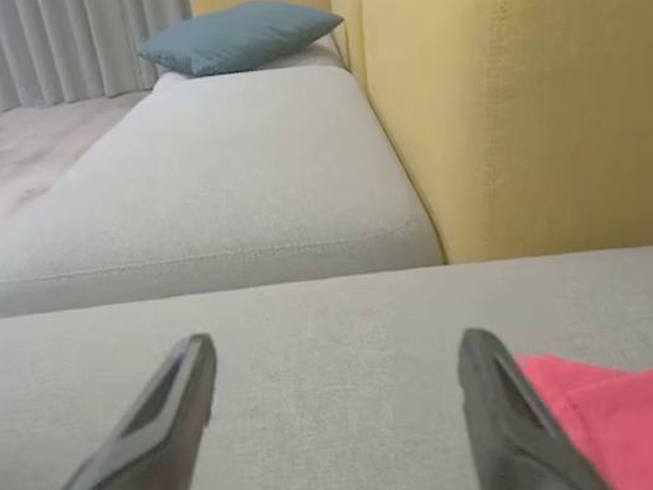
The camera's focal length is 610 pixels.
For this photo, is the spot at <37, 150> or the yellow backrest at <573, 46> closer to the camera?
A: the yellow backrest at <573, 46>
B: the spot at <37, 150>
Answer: A
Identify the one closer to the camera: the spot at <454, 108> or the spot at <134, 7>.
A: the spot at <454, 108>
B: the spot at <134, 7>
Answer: A
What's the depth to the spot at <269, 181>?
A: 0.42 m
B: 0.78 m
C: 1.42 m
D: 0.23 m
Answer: B
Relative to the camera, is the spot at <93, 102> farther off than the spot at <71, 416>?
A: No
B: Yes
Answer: B
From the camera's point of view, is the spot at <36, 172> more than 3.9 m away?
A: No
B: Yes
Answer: A
